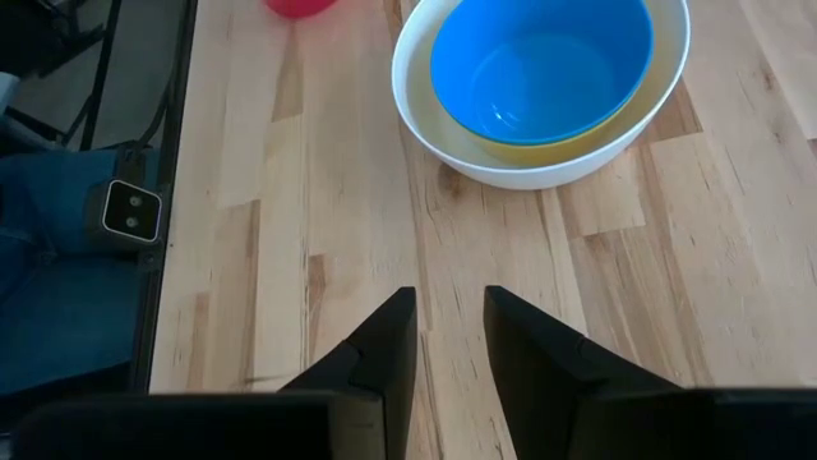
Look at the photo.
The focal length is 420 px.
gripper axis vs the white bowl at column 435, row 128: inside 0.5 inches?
no

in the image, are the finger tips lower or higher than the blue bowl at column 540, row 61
The finger tips are lower in the image.

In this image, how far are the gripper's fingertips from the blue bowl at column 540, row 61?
The fingertips are 21.8 centimetres from the blue bowl at column 540, row 61.

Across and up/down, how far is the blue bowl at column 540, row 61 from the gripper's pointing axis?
The alignment correction needed for the blue bowl at column 540, row 61 in the gripper's frame is 6.9 centimetres right and 6.5 centimetres up.

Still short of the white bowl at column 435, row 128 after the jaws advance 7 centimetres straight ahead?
yes

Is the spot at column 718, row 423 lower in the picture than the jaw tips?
Yes.

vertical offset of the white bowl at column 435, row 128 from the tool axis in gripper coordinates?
The gripper's vertical error to the white bowl at column 435, row 128, expressed in its own frame, is 2.8 centimetres up.

